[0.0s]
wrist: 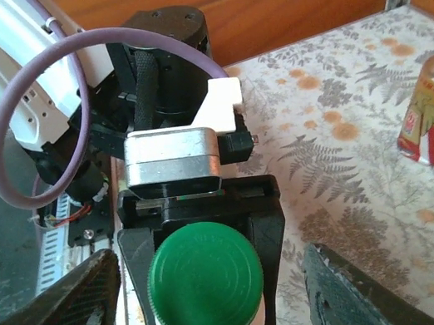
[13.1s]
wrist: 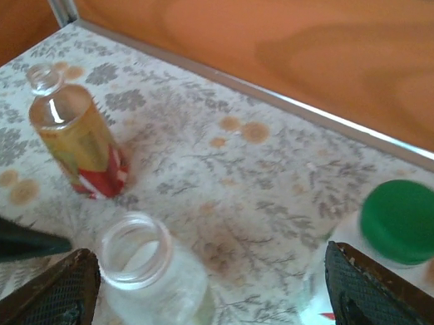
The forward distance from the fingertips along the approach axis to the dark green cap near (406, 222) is 0.053 meters.
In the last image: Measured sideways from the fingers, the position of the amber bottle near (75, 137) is 0.134 meters left.
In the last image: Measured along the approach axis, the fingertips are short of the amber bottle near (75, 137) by 0.226 meters.
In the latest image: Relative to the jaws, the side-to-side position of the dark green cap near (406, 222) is 0.095 meters right.
